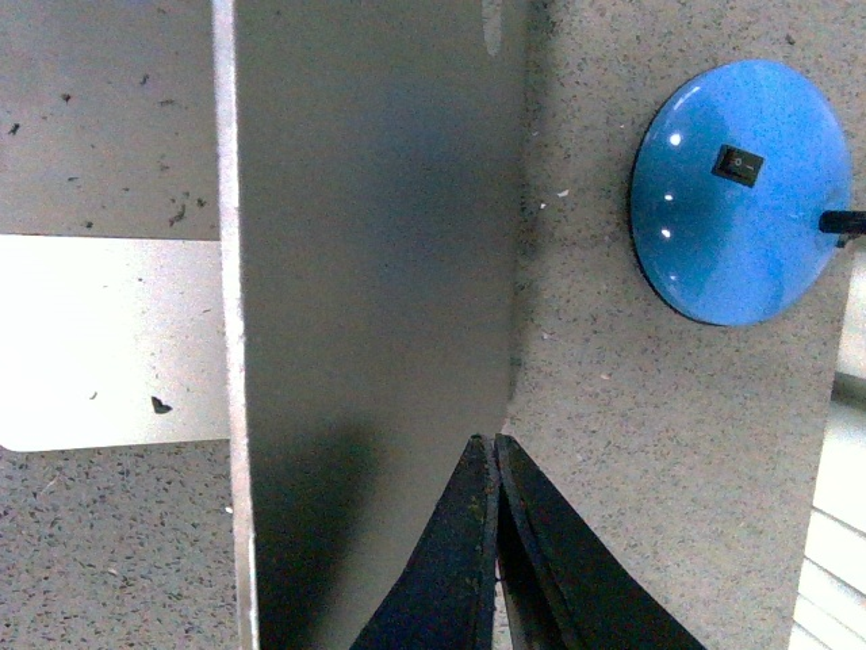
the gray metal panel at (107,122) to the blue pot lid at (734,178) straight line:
27.5cm
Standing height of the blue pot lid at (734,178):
3.3cm
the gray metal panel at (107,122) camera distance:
20.3cm
